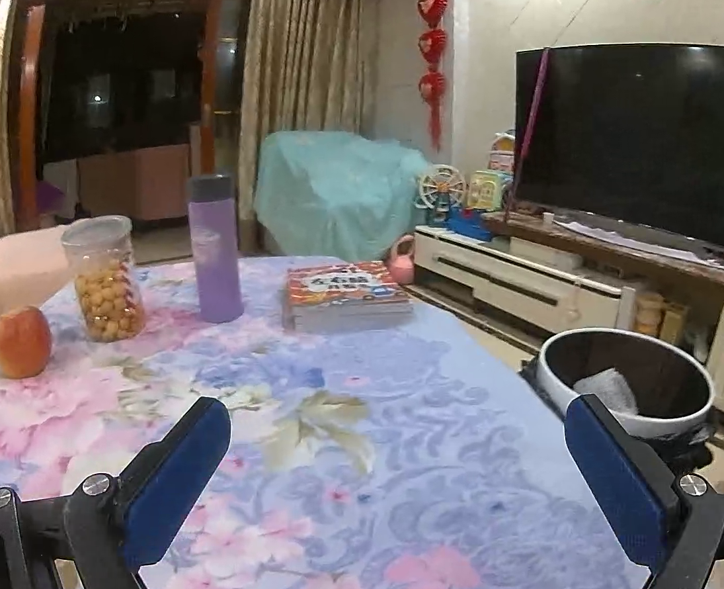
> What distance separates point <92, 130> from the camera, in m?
Point <92, 130> sits about 2.831 meters away.
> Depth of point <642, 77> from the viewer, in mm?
Estimated at 1032 millimeters.
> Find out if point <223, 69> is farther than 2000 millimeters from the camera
yes
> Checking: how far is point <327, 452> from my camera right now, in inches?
11.9 inches.
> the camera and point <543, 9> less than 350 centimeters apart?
yes
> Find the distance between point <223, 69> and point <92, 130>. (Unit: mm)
Just about 1466 millimeters.
